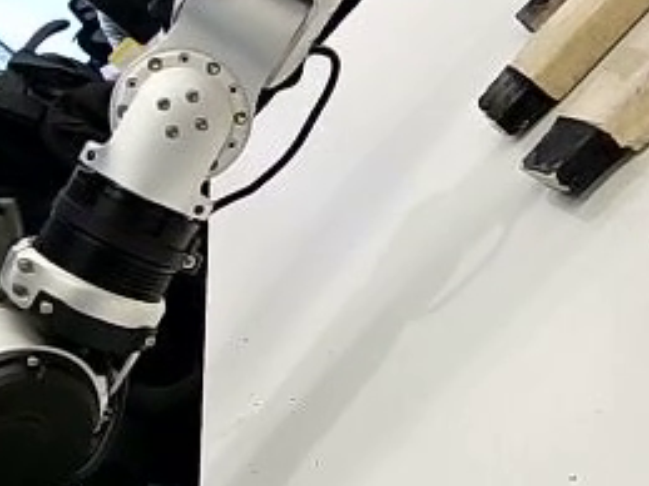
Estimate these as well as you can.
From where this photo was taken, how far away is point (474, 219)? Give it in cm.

Around 32.2 cm.

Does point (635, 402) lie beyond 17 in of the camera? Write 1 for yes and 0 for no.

0

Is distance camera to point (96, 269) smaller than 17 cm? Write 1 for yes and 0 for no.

0

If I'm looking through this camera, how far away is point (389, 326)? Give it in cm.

Somewhere near 32.5 cm.

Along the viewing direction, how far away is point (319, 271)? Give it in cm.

The camera is 42.3 cm from point (319, 271).

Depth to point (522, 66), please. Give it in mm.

Looks like 332 mm.

